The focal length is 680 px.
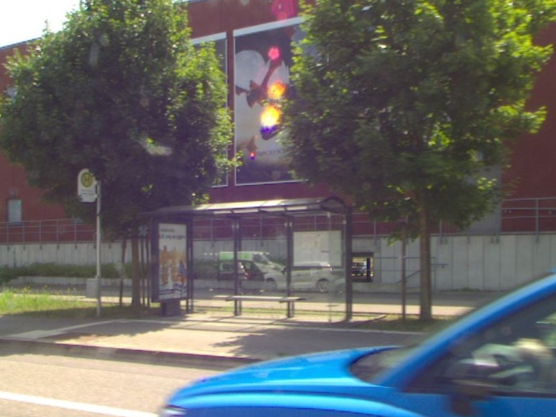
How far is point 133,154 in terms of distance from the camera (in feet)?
52.3

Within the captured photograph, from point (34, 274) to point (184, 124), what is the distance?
18215 mm

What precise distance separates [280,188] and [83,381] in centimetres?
1997

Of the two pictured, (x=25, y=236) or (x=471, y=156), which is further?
(x=25, y=236)

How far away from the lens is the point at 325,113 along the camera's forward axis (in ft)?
43.7

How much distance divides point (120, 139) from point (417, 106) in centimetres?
710

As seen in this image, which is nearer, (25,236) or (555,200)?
(555,200)

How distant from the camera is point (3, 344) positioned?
40.8ft

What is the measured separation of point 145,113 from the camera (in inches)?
620

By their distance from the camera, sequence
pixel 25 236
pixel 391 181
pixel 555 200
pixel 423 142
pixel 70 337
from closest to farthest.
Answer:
pixel 70 337 < pixel 391 181 < pixel 423 142 < pixel 555 200 < pixel 25 236

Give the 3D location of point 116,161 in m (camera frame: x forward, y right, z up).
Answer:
(15.91, -3.82, 1.08)

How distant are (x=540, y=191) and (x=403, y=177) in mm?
12863

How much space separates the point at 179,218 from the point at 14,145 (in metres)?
4.47

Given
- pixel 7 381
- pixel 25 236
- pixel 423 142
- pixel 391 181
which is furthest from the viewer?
pixel 25 236

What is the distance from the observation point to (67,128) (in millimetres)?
15576

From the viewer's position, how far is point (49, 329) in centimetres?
1350

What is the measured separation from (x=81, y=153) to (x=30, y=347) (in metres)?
5.00

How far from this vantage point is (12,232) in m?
35.8

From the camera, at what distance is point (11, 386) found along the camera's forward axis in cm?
838

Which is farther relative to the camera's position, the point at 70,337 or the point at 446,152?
the point at 446,152

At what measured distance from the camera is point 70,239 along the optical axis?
111 feet

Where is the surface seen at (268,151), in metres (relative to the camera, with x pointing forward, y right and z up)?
(28.70, -0.46, 2.27)

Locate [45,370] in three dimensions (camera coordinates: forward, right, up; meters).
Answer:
(9.81, -3.48, -2.31)
